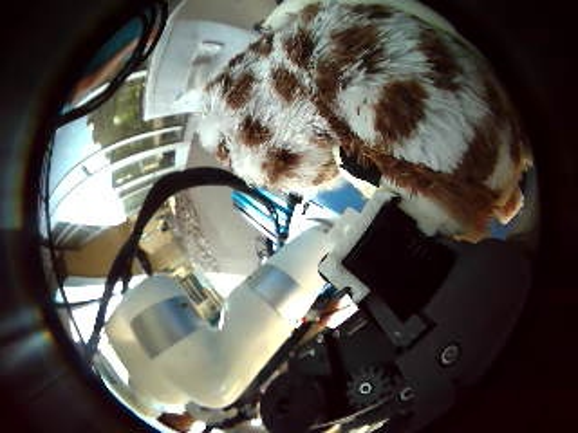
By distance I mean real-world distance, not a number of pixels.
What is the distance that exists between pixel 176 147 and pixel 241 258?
2.673 meters

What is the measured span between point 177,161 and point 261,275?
3.736 metres

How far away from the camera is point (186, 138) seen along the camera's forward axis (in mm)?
2067

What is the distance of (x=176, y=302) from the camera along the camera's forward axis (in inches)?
4.25

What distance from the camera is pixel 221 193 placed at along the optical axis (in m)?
2.124

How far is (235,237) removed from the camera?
2.397m

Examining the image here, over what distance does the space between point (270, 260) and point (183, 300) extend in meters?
0.126

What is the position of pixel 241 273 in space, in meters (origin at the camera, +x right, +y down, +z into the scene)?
(-1.127, 1.481, 3.098)

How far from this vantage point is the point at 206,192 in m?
2.493

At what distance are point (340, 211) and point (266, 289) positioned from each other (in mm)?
136

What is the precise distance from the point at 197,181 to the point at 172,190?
1.41 inches

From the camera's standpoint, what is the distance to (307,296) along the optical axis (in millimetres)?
161

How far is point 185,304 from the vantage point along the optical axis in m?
0.115

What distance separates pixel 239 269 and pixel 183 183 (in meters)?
3.400

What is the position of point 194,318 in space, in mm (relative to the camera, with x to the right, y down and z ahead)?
(-105, 119, 110)

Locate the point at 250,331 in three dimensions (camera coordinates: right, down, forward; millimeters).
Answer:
(-39, 124, 113)

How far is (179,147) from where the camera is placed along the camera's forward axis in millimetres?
2189

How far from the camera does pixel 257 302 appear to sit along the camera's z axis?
0.135m
